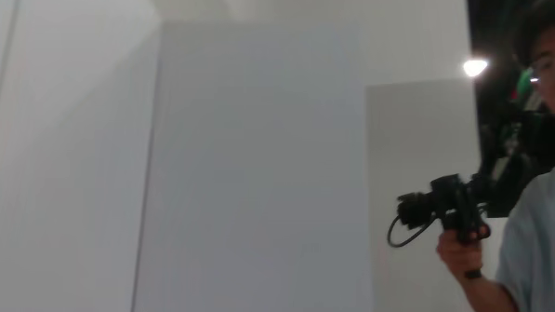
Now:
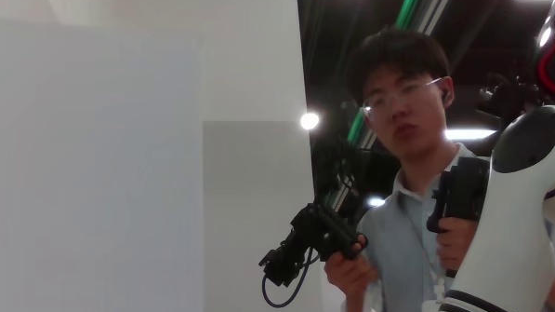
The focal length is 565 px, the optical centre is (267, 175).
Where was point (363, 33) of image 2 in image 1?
out of view
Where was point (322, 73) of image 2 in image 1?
[489, 13]
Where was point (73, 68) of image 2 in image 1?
[246, 59]
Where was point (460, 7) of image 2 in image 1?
out of view
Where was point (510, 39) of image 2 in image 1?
out of view
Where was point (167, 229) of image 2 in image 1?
[334, 205]
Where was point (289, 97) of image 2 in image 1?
[452, 52]
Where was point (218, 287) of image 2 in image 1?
[381, 247]
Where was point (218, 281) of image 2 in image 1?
[380, 241]
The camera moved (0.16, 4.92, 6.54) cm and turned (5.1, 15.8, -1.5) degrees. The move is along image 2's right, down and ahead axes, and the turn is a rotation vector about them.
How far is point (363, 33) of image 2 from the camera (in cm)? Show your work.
In image 1: out of view, so can't triangulate
Depth by eye ≈ 435.3 cm
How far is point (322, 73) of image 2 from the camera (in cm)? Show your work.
In image 1: (489, 13)
Lens distortion: small
Without the rotation = (489, 13) rotated by (-5.1, -15.8, 1.5) degrees = (323, 78)
Parallax in y = 78 - 73 = 5 px, too small to triangulate
Depth by eye ≈ 484.7 cm
